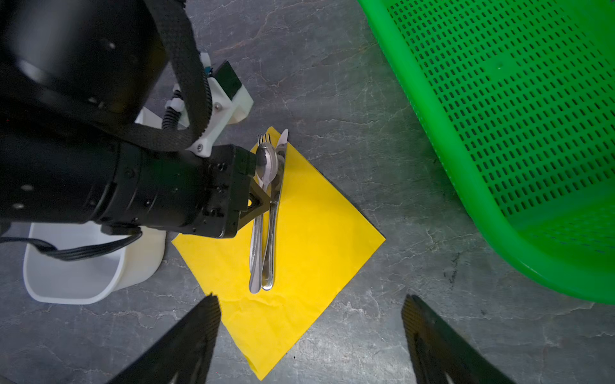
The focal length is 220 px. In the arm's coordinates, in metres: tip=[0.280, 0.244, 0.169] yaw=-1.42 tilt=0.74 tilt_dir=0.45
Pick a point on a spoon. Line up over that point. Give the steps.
Spoon: at (266, 151)
Where the gripper would land: (344, 267)
Gap right in the image ≈ -0.091 m
Gap up in the image ≈ 0.131 m
Image right, in the arm's axes = (cos(yaw), sin(yaw)) = (cos(-1.42), sin(-1.42)) = (0.150, -0.989)
Image up, in the arm's axes = (-sin(yaw), cos(yaw)) = (0.989, 0.150)
Move = gap right × image right + gap up × image up = -0.091 × (0.150, -0.989) + 0.131 × (0.989, 0.150) = (0.116, 0.110) m
New position = tip + move = (0.280, 0.244) + (0.116, 0.110) = (0.396, 0.354) m
Length of the move = √(0.116² + 0.110²) = 0.160 m
Lined up before moving (within 0.02 m)? 0.160 ≥ 0.02, so no
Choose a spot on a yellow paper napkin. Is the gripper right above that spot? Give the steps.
Yellow paper napkin: at (327, 240)
Where the gripper would land: (344, 267)
Gap right in the image ≈ -0.018 m
Gap up in the image ≈ 0.027 m
Image right, in the arm's axes = (cos(yaw), sin(yaw)) = (cos(-1.42), sin(-1.42)) = (0.150, -0.989)
Image up, in the arm's axes = (-sin(yaw), cos(yaw)) = (0.989, 0.150)
Move = gap right × image right + gap up × image up = -0.018 × (0.150, -0.989) + 0.027 × (0.989, 0.150) = (0.024, 0.022) m
New position = tip + move = (0.280, 0.244) + (0.024, 0.022) = (0.304, 0.266) m
Length of the move = √(0.024² + 0.022²) = 0.033 m
Lined up (within 0.02 m)? 0.033 ≥ 0.02, so no
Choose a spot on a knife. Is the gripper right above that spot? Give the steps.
Knife: at (282, 143)
Where the gripper would land: (344, 267)
Gap right in the image ≈ -0.074 m
Gap up in the image ≈ 0.145 m
Image right, in the arm's axes = (cos(yaw), sin(yaw)) = (cos(-1.42), sin(-1.42)) = (0.150, -0.989)
Image up, in the arm's axes = (-sin(yaw), cos(yaw)) = (0.989, 0.150)
Move = gap right × image right + gap up × image up = -0.074 × (0.150, -0.989) + 0.145 × (0.989, 0.150) = (0.132, 0.095) m
New position = tip + move = (0.280, 0.244) + (0.132, 0.095) = (0.412, 0.339) m
Length of the move = √(0.132² + 0.095²) = 0.163 m
Lined up (within 0.02 m)? 0.163 ≥ 0.02, so no
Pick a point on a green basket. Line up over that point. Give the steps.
Green basket: at (504, 72)
Where the gripper would land: (344, 267)
Gap right in the image ≈ 0.183 m
Gap up in the image ≈ 0.194 m
Image right, in the arm's axes = (cos(yaw), sin(yaw)) = (cos(-1.42), sin(-1.42)) = (0.150, -0.989)
Image up, in the arm's axes = (-sin(yaw), cos(yaw)) = (0.989, 0.150)
Move = gap right × image right + gap up × image up = 0.183 × (0.150, -0.989) + 0.194 × (0.989, 0.150) = (0.219, -0.152) m
New position = tip + move = (0.280, 0.244) + (0.219, -0.152) = (0.499, 0.092) m
Length of the move = √(0.219² + (-0.152)²) = 0.267 m
Lined up before moving (within 0.02 m)? 0.267 ≥ 0.02, so no
